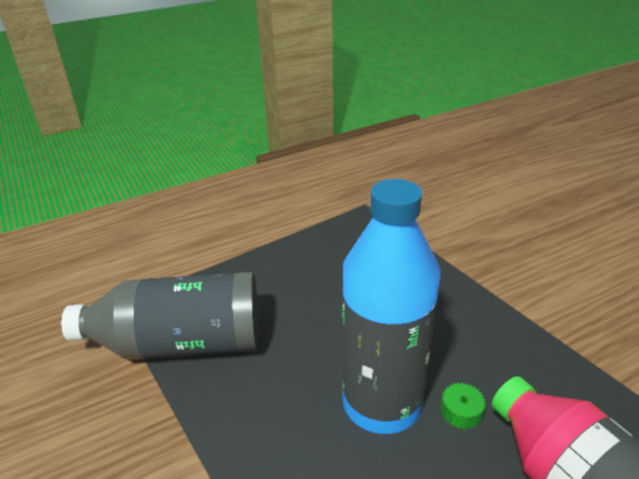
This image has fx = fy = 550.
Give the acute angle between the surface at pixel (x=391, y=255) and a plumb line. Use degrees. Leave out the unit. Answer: 26
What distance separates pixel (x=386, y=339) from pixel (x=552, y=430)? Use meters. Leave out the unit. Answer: 0.117
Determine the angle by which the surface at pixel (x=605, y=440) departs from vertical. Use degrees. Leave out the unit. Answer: 88
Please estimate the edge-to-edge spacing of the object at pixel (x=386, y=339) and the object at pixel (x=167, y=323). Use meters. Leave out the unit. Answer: 0.077
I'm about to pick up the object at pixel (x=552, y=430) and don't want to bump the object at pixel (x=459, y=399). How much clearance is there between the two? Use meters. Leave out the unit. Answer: 0.010
